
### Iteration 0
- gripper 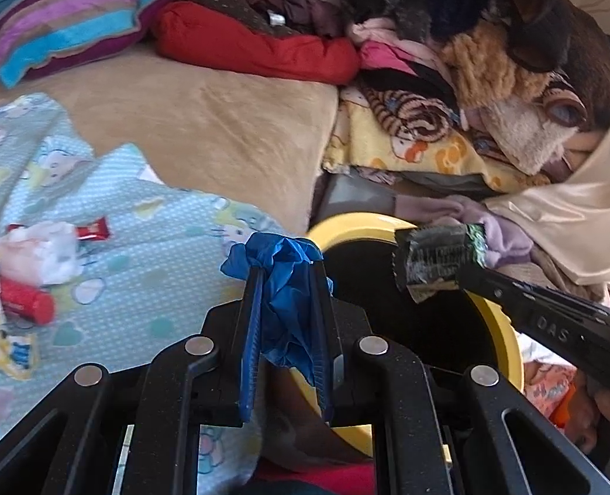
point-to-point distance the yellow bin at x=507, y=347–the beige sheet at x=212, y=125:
20.6in

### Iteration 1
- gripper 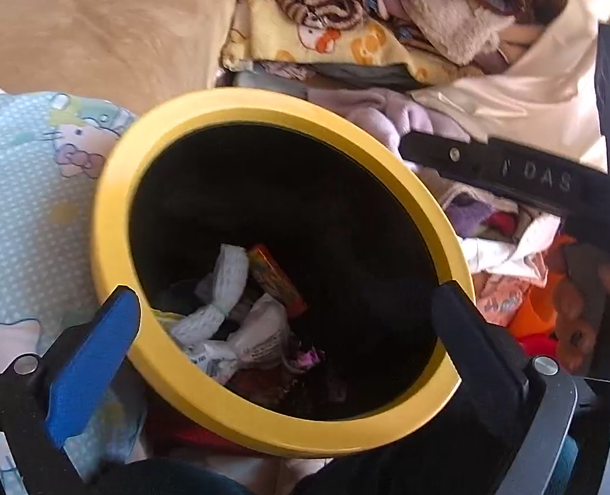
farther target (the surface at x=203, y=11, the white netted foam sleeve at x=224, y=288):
the surface at x=203, y=11
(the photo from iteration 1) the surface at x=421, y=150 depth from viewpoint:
7.2in
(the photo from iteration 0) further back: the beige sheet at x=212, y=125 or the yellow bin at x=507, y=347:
the beige sheet
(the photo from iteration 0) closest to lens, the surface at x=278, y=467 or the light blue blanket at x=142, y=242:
the light blue blanket at x=142, y=242
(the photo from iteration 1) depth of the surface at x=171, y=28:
16.2in
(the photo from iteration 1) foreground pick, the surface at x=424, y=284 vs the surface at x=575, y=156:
the surface at x=424, y=284
